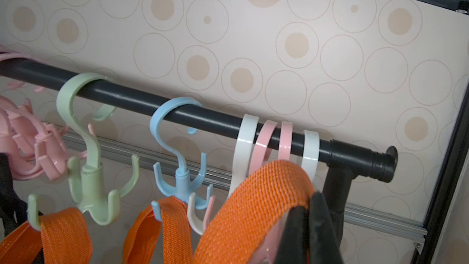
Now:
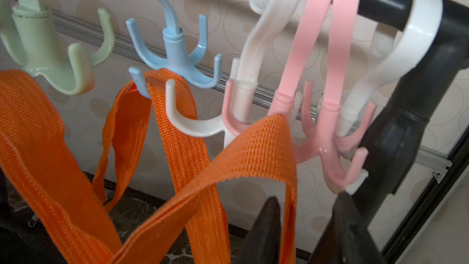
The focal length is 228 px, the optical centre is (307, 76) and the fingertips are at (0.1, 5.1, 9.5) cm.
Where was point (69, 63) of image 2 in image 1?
[107, 202]
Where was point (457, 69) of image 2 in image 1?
[350, 179]
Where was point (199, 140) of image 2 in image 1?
[189, 256]
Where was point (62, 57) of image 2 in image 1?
[104, 196]
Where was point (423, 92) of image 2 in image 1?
[335, 196]
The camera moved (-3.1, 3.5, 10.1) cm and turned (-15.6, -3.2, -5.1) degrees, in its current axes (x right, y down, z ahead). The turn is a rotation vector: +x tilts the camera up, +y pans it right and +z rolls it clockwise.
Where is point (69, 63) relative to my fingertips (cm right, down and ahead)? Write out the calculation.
Same point in image 1: (107, 202)
Lens distortion: small
Without the rotation = (107, 202) rotated by (15.6, 3.2, 5.1) degrees = (138, 112)
Parallax in x = 138 - 69 = 69 px
Pixels from centre = 138 - 307 = -169 px
Depth = (focal length * move right - pixels from centre * move ahead) / parallax = (228 * (-3.1) - (-169) * 10.1) / 69 = (-706.8 - (-1706.9)) / 69 = 1000.1 / 69 = 14.5 cm
Right of the camera: about -15.3 cm
Down from the camera: about -0.8 cm
From the fingertips = (right, down, depth) - fingertips = (-15.3, -0.8, 14.5) - (0.1, 5.1, 9.5) = (-15.4, -5.9, 5.0) cm
Would the fingertips close on that exact spot? no
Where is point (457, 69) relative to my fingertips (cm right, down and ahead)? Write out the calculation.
Same point in image 1: (350, 179)
Lens distortion: small
Without the rotation = (350, 179) rotated by (15.6, 3.2, 5.1) degrees = (353, 115)
Parallax in x = 353 - 457 = -104 px
Pixels from centre = 353 - 307 = 46 px
Depth = (focal length * move right - pixels from centre * move ahead) / parallax = (228 * (-3.1) - 46 * 10.1) / (-104) = (-706.8 - 464.6) / (-104) = -1171.4 / (-104) = 11.3 cm
Right of the camera = (x - centre x) * depth / focal length = (457 - 307) * 11.3 / 228 = 7.4 cm
Down from the camera = (y - centre y) * depth / focal length = (69 - 76) * 11.3 / 228 = -0.3 cm
From the fingertips = (right, down, depth) - fingertips = (7.4, -0.3, 11.3) - (0.1, 5.1, 9.5) = (7.3, -5.4, 1.8) cm
Would the fingertips close on that exact spot? no
